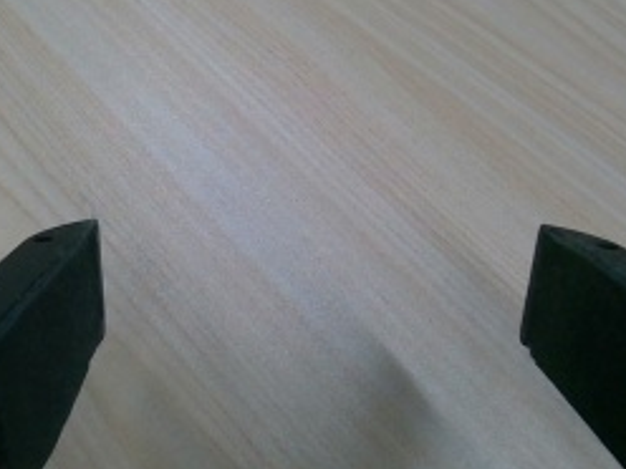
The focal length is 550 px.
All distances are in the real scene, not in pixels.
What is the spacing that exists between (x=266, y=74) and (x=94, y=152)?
5.4cm

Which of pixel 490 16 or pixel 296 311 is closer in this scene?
pixel 296 311

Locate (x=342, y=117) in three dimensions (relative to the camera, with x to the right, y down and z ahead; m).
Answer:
(0.008, -0.033, 0.156)

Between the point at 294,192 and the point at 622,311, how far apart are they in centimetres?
8.2

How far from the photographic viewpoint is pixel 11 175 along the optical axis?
0.415 ft

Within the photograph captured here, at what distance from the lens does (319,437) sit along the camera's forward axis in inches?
4.63

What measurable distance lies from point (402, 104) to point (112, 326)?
0.10 m

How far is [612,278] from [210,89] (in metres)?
0.11

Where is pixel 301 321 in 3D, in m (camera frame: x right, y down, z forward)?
(-0.003, 0.020, 0.128)

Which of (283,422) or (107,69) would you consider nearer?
(283,422)

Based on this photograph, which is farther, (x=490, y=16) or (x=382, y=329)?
(x=490, y=16)

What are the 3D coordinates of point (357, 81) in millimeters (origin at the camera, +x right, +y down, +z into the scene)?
(13, -46, 164)

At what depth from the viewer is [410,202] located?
0.15 metres

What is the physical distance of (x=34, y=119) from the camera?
134 mm

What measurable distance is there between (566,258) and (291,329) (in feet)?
0.20

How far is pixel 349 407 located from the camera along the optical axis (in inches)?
4.79

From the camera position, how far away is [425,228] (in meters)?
0.15

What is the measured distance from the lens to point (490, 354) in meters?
0.14

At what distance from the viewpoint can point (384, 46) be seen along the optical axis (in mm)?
173

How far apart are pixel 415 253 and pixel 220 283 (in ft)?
0.16

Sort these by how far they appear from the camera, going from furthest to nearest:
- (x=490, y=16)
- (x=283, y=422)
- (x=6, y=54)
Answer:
(x=490, y=16)
(x=6, y=54)
(x=283, y=422)

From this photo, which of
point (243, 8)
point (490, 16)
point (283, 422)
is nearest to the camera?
point (283, 422)

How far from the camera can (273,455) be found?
0.11 metres
